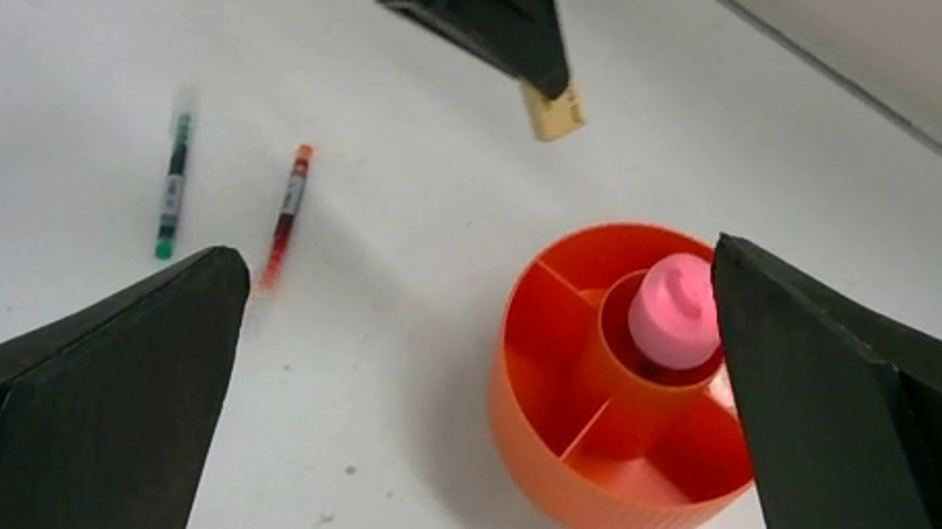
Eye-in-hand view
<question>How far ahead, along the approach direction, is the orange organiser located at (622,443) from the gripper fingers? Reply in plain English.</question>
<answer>Along where the gripper points, the separation between its tips and the orange organiser located at (622,443) is 6.9 cm.</answer>
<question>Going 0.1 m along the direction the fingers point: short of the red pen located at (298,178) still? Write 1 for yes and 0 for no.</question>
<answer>1</answer>
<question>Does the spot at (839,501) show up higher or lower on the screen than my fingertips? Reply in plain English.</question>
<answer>The spot at (839,501) is lower in the image.</answer>
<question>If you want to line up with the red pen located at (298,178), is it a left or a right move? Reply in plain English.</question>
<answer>Relative to my fingers, the red pen located at (298,178) is on my left.</answer>
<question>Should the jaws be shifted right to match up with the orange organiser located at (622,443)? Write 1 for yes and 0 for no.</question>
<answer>1</answer>
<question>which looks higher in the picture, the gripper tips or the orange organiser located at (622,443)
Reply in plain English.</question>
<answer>The gripper tips are higher in the picture.</answer>
